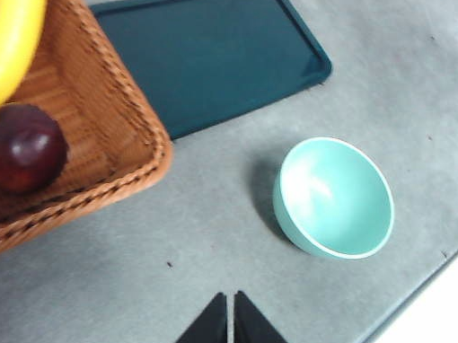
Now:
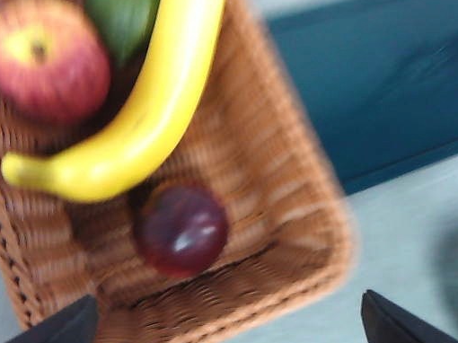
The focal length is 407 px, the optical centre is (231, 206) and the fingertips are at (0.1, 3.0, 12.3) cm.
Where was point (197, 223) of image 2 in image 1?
[32, 130]
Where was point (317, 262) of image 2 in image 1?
[145, 161]
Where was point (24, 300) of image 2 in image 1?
out of view
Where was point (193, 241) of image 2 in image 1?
[29, 144]
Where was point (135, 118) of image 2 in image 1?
out of view
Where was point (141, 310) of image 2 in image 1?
out of view
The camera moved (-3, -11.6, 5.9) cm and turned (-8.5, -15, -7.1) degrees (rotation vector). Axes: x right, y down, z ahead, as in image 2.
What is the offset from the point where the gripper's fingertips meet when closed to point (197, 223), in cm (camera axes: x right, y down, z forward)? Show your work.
Same point in image 1: (32, 130)
Lens distortion: small
With the camera's turn undone = (32, 130) rotated by (8.5, 15, 7.1) degrees = (160, 57)
Shift in y = 57 − 223 = -166 px
Pixels from centre = 57 − 206 = -149 px
Depth = (focal length × move down − pixels from centre × move ahead) / shift = (407 × (-11.6) − (-149) × 5.9) / (-166) = (-4721.2 − (-879.1)) / (-166) = -3842.1 / (-166) = 23.1 cm
Right of the camera = (x − centre x) × depth / focal length = (197 − 231) × 23.1 / 407 = -1.9 cm
Down from the camera = (y − centre y) × depth / focal length = (223 − 206) × 23.1 / 407 = 1.0 cm
From the fingertips = (right, down, depth) − fingertips = (-1.9, 1.0, 23.1) − (0.1, 3.0, 12.3) = (-2.0, -2.0, 10.8) cm
If I closed now, would that point be between the fingertips? no
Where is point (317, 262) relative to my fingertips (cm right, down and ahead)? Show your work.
Same point in image 1: (145, 161)
Lens distortion: small
With the camera's turn undone = (145, 161) rotated by (8.5, 15, 7.1) degrees = (262, 96)
Shift in y = 96 − 262 = -166 px
Pixels from centre = 96 − 206 = -110 px
Depth = (focal length × move down − pixels from centre × move ahead) / shift = (407 × (-11.6) − (-110) × 5.9) / (-166) = (-4721.2 − (-649)) / (-166) = -4072.2 / (-166) = 24.5 cm
Right of the camera = (x − centre x) × depth / focal length = (317 − 231) × 24.5 / 407 = 5.2 cm
Down from the camera = (y − centre y) × depth / focal length = (262 − 206) × 24.5 / 407 = 3.4 cm
From the fingertips = (right, down, depth) − fingertips = (5.2, 3.4, 24.5) − (0.1, 3.0, 12.3) = (5.1, 0.4, 12.2) cm
If I closed now, would that point be between the fingertips? no
